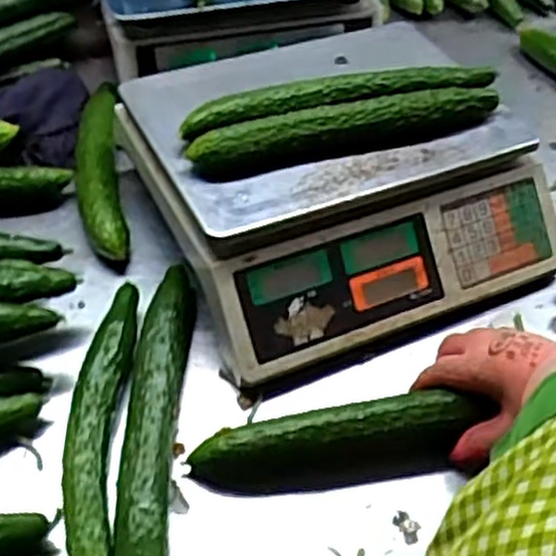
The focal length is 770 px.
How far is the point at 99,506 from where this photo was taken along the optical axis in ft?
1.672

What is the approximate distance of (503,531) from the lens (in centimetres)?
24.8

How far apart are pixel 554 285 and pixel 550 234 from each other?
4.5 centimetres

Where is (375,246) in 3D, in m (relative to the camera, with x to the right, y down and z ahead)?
(0.079, -0.026, 0.629)

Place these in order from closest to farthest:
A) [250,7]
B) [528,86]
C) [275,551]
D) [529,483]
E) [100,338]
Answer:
[529,483]
[275,551]
[100,338]
[250,7]
[528,86]

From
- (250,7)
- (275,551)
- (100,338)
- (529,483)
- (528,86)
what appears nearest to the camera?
(529,483)

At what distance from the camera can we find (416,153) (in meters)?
0.643

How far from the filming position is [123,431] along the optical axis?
0.567 metres

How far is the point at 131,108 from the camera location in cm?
65.3

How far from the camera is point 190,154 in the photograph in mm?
599

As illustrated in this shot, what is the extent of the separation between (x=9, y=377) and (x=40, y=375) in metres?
0.025

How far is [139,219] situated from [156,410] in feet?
0.741

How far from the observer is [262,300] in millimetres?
597

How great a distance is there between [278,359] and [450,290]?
0.166 m

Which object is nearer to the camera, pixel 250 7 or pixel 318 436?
pixel 318 436

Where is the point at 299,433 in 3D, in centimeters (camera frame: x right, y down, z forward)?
(1.5, 11.0, 54.8)

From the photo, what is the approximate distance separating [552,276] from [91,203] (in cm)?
41.5

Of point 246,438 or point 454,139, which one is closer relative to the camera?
point 246,438

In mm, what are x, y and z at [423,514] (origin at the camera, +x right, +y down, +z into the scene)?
(103, 167, 551)

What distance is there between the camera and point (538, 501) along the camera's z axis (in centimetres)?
24.6

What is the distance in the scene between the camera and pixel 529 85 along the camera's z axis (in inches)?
35.48

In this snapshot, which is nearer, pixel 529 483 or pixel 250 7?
pixel 529 483

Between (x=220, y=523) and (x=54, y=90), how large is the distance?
0.439m
